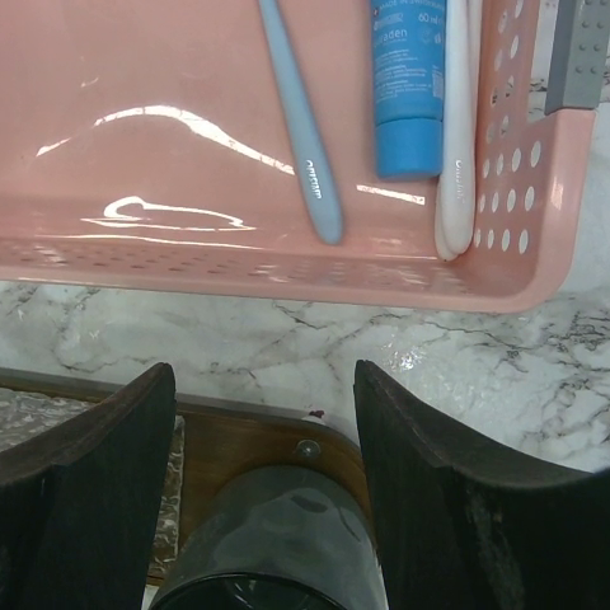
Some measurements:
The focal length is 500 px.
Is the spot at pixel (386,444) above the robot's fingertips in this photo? No.
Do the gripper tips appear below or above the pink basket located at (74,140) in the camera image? The gripper tips appear below the pink basket located at (74,140) in the camera image.
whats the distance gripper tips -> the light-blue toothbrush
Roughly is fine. The gap is 0.11m.
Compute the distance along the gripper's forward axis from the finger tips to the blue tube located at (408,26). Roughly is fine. Still 0.14m.
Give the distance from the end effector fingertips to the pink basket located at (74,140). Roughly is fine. roughly 0.18m
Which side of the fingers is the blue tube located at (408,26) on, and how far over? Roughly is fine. It comes to 0.06m to the right.
